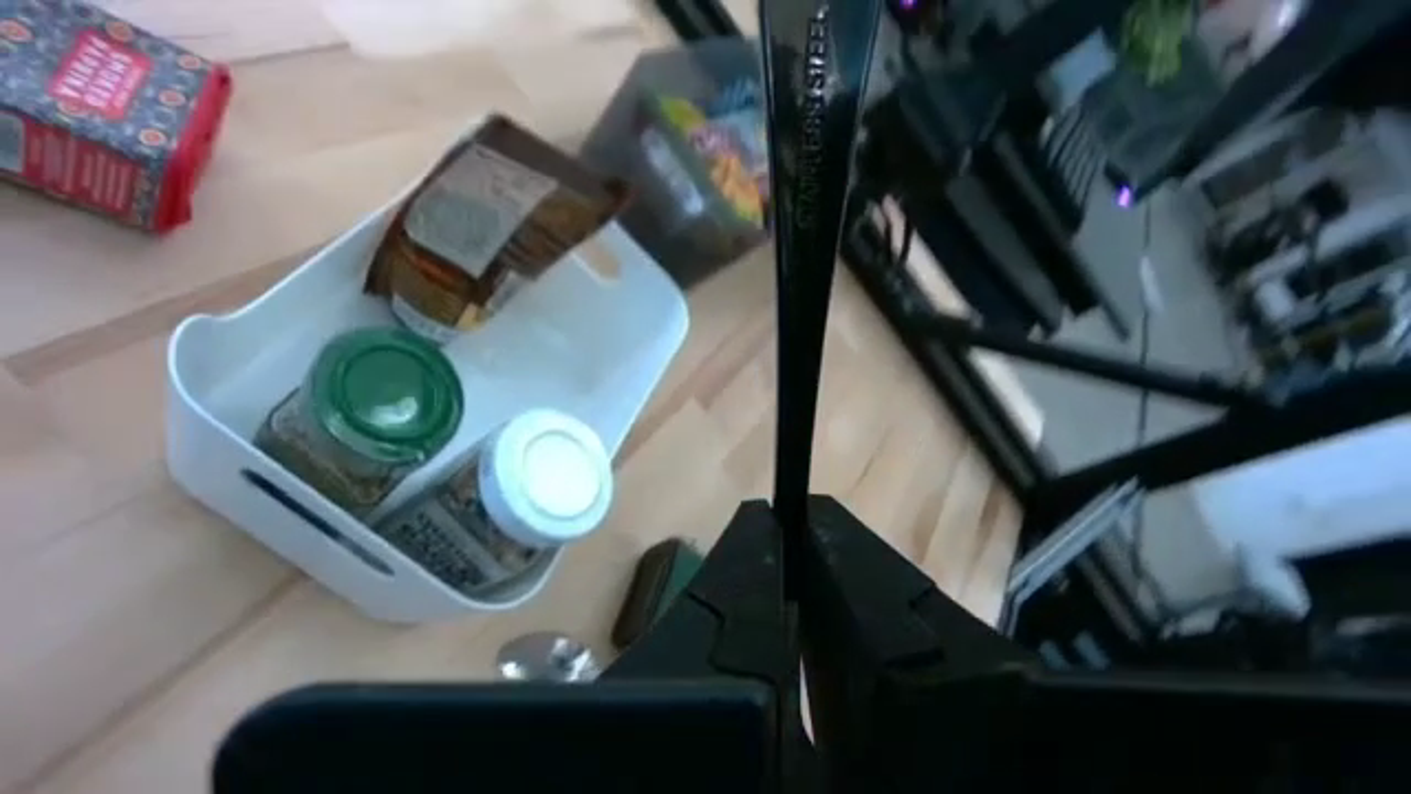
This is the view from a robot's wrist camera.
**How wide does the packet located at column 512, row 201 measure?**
Roughly 6.4 centimeters

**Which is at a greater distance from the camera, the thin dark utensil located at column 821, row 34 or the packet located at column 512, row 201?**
The packet

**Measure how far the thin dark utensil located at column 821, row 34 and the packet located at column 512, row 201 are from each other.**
Roughly 24.7 centimeters

